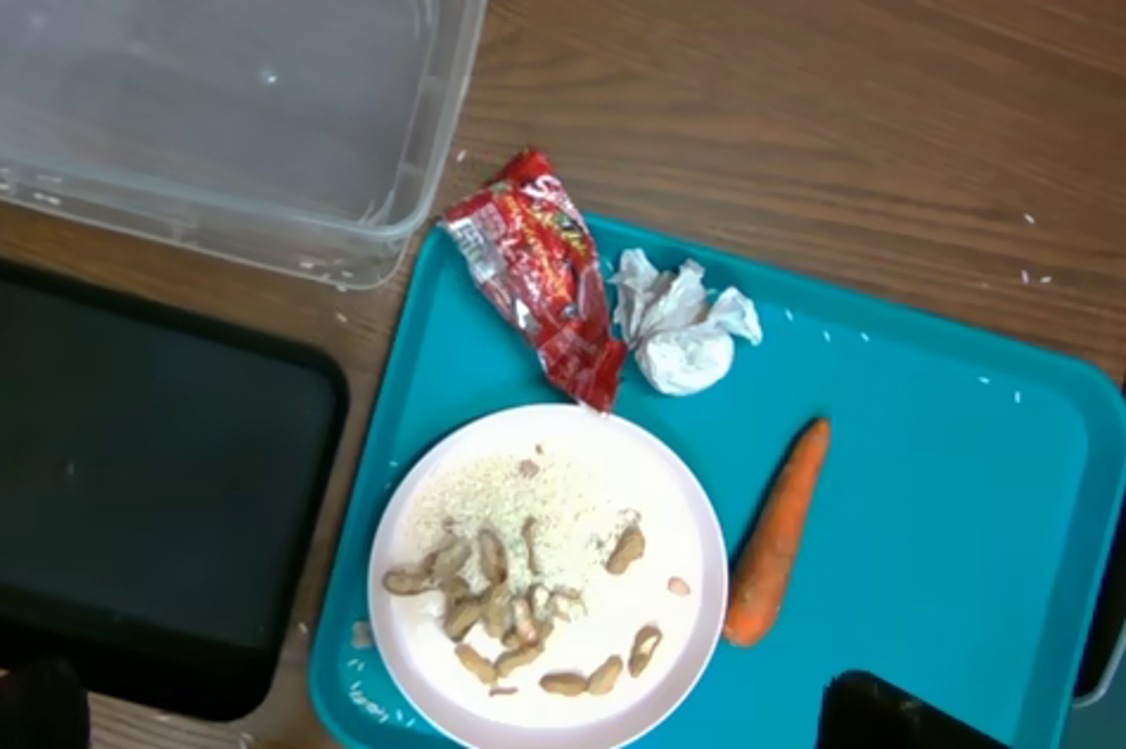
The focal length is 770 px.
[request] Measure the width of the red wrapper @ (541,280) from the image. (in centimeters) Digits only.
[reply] 5.5
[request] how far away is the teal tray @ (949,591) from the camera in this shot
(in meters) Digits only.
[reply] 0.431
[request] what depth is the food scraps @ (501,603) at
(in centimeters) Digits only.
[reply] 39.4
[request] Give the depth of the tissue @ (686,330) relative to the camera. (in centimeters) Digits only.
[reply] 38.8
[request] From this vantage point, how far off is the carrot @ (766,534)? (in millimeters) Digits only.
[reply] 403
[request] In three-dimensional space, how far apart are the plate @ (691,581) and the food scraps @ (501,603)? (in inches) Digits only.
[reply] 4.1
